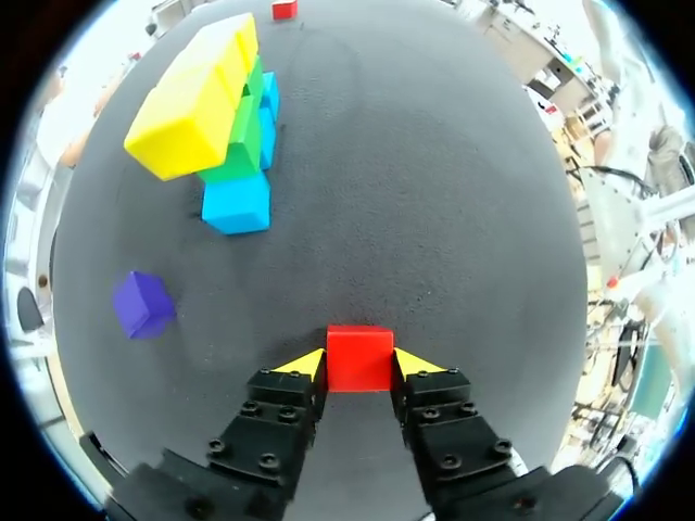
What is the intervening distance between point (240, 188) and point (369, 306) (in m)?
0.096

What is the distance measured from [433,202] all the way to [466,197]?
3.0 cm

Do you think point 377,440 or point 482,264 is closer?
point 377,440

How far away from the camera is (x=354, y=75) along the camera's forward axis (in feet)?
0.508

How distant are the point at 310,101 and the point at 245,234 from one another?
4.60 inches

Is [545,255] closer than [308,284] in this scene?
No

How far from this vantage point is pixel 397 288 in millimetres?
136

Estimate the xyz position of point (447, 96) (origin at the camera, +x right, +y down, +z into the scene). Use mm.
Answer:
(89, -168, 168)

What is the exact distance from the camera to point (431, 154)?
0.500 ft

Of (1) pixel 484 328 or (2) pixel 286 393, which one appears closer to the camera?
(2) pixel 286 393

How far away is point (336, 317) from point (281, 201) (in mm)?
78

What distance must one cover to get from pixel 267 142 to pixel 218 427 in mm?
192

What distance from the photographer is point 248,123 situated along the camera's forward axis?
0.246ft

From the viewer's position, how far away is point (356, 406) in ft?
0.402

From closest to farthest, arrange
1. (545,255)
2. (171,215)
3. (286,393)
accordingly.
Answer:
(286,393) → (171,215) → (545,255)

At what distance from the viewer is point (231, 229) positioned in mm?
115

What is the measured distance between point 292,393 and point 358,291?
7.5 cm

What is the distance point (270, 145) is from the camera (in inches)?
4.98

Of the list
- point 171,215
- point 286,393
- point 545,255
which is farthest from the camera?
point 545,255

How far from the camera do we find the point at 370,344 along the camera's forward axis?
4.04 inches

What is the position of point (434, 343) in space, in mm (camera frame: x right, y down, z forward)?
(49, 50, 135)

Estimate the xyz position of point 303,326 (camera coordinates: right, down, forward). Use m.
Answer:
(-0.031, 0.035, 0.125)

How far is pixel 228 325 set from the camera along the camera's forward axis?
0.118 meters
